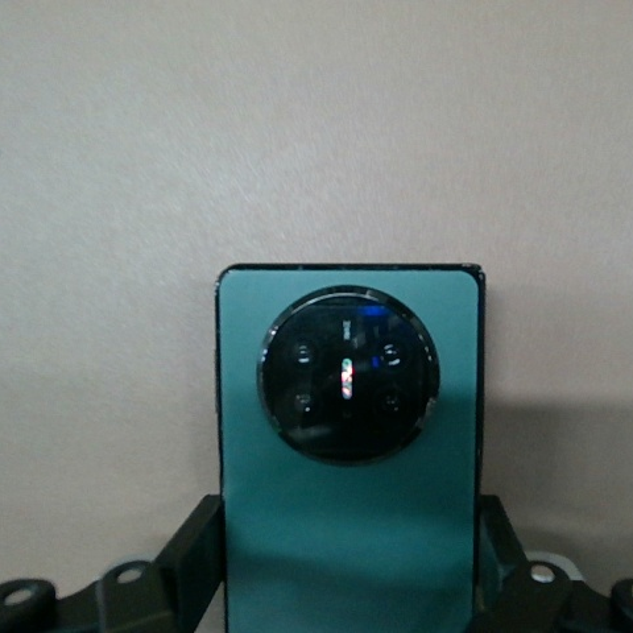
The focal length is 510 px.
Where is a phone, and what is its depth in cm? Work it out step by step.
Position in the image: (350, 365)
Endpoints: (220, 449), (480, 449)
Span in pixels = 480 - 220 = 260 px
Actual span ≈ 6.8 cm
Distance from the camera = focal length × actual span / span in pixels = 510 × 6.8 / 260 = 13.3 cm
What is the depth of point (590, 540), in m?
0.157
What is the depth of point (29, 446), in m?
0.155
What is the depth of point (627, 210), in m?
0.157
